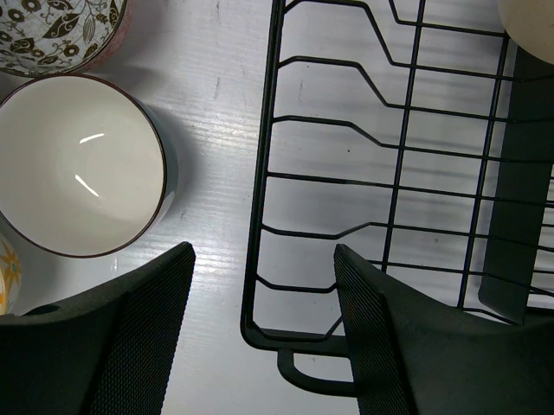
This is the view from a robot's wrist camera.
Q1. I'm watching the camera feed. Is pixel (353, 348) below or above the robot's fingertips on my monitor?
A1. below

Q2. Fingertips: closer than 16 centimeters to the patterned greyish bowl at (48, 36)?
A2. no

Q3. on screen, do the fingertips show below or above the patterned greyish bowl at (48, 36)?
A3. below

